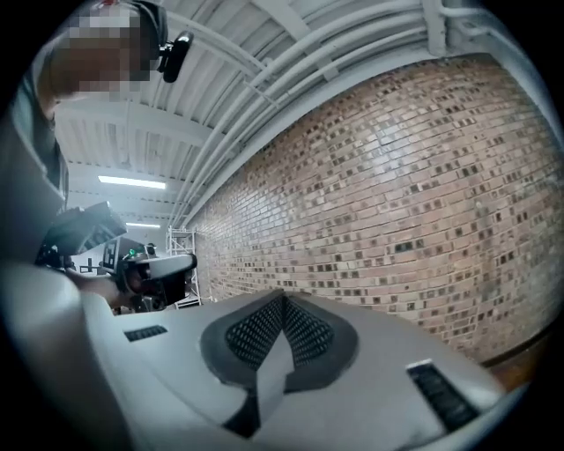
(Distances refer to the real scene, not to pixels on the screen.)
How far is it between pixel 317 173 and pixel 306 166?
0.14 metres

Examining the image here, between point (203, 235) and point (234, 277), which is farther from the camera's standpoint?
point (203, 235)

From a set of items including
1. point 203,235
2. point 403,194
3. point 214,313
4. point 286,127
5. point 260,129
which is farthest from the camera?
point 203,235

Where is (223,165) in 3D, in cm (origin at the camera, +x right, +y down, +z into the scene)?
(-105.5, -101.7, 219.4)

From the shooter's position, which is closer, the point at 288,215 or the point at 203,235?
the point at 288,215

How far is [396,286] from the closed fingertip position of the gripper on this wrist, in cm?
88.6

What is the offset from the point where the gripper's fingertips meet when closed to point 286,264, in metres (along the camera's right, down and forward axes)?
(0.053, 0.326, 1.012)

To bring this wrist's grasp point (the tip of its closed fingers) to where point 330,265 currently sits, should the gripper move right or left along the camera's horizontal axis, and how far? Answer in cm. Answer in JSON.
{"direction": "right", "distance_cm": 34.5}

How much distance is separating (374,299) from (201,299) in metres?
3.56

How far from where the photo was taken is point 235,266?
1670 millimetres

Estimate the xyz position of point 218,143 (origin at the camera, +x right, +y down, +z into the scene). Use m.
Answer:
(-0.963, -1.186, 1.736)

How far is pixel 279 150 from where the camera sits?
128.7 cm

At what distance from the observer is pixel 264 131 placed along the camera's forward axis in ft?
4.83

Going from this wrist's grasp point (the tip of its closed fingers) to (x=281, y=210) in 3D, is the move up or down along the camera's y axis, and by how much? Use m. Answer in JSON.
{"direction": "up", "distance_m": 0.154}

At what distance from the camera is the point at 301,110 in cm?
111.4

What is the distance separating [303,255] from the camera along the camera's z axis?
101.6cm

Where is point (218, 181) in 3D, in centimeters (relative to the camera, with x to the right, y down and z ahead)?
(-113.5, -71.3, 222.9)

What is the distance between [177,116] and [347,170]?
2.10 metres

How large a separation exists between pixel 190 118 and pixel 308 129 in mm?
1639

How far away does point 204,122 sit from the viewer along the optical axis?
4.863 ft

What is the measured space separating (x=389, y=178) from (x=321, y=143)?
0.60 metres

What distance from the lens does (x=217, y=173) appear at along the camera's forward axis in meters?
2.37

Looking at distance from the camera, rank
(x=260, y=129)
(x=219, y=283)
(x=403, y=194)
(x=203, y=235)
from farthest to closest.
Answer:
(x=203, y=235) > (x=219, y=283) > (x=260, y=129) > (x=403, y=194)

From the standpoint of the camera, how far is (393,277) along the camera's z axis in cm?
60.1

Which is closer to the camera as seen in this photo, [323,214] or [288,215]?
[323,214]

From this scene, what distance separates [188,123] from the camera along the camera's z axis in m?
1.30

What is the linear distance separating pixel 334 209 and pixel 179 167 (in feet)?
10.04
